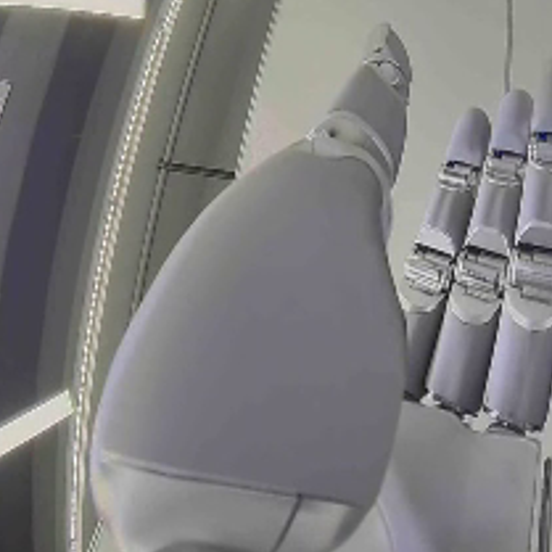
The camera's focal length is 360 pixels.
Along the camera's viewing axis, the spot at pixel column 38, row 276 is 200 cm out.
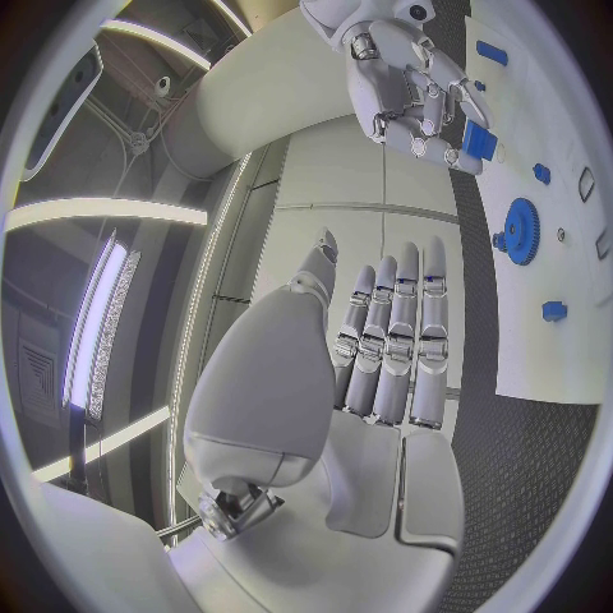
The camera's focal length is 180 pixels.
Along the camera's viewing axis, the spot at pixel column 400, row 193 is 99 cm out.
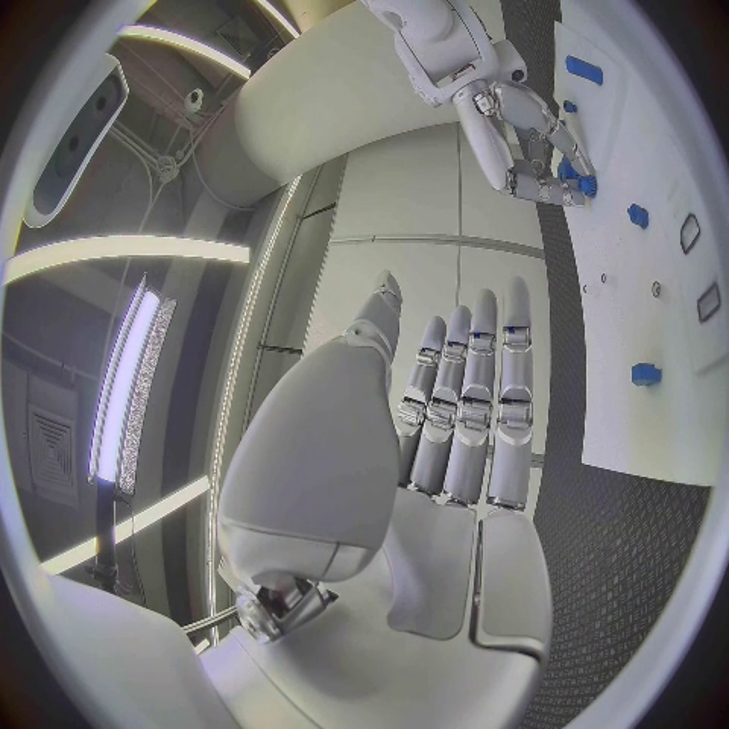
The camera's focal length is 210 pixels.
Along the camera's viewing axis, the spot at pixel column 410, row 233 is 113 cm out.
